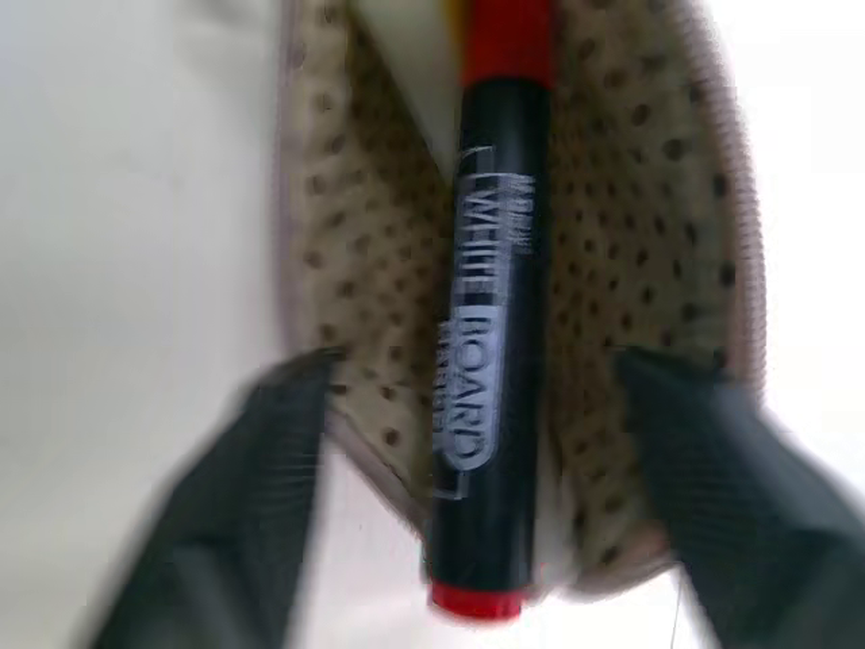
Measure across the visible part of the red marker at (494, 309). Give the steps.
Actual span ≈ 2.1 cm
Endpoints: (450, 307), (545, 312)
Span in the image = √((545 − 450)² + (312 − 307)²) = 95 px
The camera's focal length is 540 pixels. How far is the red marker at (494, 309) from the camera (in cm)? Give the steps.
Depth = focal length × actual span ÷ span in the image = 540 × 2.1 ÷ 95 = 11.9 cm
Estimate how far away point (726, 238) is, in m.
0.10
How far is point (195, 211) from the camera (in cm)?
14.0
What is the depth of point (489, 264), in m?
0.11
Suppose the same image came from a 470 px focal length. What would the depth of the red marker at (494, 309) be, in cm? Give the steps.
Depth = focal length × actual span ÷ span in the image = 470 × 2.1 ÷ 95 = 10.4 cm
